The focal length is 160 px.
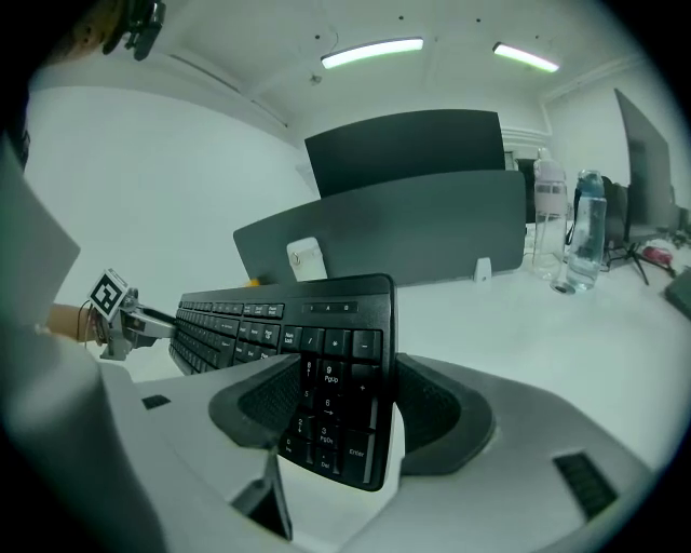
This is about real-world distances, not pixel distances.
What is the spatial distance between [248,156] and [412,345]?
2405 mm

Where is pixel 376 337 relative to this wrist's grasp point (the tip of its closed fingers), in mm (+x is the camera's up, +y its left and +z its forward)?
(18, -25, -17)

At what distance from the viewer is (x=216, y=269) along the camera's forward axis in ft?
3.821

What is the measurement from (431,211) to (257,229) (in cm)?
47.2

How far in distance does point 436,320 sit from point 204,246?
1557 millimetres

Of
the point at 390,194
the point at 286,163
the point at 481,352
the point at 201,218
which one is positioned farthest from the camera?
the point at 286,163

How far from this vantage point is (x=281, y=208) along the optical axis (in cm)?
211.1

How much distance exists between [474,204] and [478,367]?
333 millimetres

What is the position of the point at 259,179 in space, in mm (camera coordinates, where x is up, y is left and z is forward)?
(1200, 1065, 1722)

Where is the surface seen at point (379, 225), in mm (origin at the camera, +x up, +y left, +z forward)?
(120, -80, 370)

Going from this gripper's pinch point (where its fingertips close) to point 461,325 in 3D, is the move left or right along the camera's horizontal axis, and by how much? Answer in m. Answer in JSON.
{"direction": "right", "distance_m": 0.223}

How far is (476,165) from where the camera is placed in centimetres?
37.0

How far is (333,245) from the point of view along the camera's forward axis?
418 mm

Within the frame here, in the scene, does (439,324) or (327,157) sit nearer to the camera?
(439,324)

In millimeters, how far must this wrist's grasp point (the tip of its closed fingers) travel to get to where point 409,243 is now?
338

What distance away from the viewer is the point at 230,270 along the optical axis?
1313 millimetres

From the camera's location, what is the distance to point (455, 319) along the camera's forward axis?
280mm

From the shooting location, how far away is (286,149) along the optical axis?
2.364 m

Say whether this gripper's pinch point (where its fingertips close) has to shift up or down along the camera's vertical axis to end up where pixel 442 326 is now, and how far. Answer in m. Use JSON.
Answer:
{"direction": "down", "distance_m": 0.042}

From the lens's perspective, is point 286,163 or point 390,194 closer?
point 390,194

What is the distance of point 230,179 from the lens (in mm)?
1308

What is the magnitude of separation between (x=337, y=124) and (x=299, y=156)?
963mm

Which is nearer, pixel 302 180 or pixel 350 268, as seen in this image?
pixel 350 268

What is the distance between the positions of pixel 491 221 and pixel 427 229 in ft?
0.541

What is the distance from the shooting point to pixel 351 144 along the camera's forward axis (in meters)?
0.414

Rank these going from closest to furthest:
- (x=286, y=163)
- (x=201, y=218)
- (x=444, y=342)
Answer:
(x=444, y=342) → (x=201, y=218) → (x=286, y=163)

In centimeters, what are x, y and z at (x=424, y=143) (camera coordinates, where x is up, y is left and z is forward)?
(39.5, -23.5, 37.6)
